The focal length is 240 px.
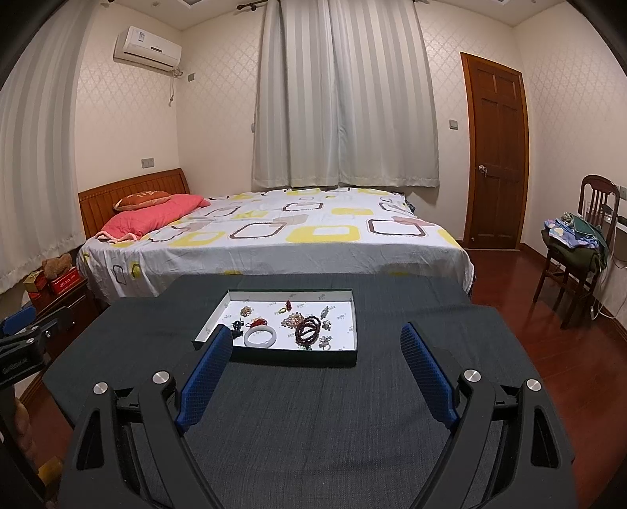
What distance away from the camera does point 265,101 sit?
5.948 ft

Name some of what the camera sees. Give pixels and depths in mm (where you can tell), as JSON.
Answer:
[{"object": "dark woven tablecloth", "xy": [313, 412], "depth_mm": 308}, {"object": "dark red bead bracelet", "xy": [308, 328]}, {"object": "smooth white bangle", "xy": [260, 336]}, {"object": "shallow tray", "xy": [355, 314], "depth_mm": 496}]

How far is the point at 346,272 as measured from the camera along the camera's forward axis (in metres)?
0.772

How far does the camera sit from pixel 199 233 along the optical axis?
1063 mm

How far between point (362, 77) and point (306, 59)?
20.51 inches

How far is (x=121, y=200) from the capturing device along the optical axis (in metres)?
1.334

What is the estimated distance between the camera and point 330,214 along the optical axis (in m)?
1.172

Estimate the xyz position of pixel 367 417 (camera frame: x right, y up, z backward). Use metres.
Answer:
(0.079, -0.239, -0.292)

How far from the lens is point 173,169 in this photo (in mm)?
2111

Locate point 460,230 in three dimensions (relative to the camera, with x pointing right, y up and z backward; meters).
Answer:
(1.452, 0.254, -2.074)

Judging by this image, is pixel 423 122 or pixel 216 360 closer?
pixel 216 360

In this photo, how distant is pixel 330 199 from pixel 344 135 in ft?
2.365

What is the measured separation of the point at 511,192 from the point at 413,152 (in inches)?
47.05

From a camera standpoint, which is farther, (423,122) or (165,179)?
(165,179)

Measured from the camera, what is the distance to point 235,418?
297 millimetres

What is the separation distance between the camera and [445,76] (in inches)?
60.34

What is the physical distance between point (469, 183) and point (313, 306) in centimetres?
214.3

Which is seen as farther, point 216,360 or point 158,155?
point 158,155
